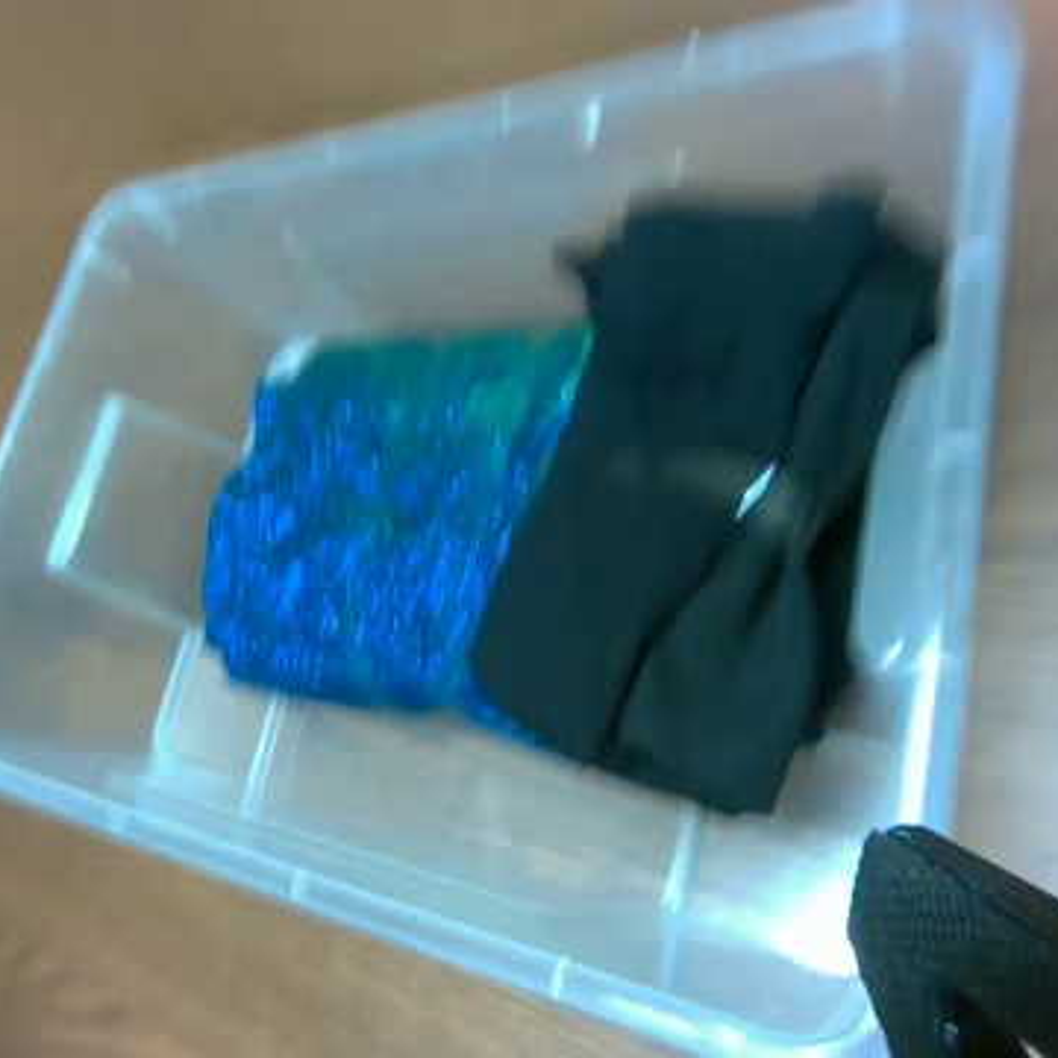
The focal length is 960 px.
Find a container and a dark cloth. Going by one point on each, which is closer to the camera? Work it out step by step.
Container: at (648, 909), depth ~ 33.9 cm
Dark cloth: at (662, 636), depth ~ 27.7 cm
Comparison: 27.7 < 33.9
Answer: dark cloth
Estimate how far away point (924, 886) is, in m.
0.083
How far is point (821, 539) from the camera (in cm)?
27.4
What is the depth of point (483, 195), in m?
0.378
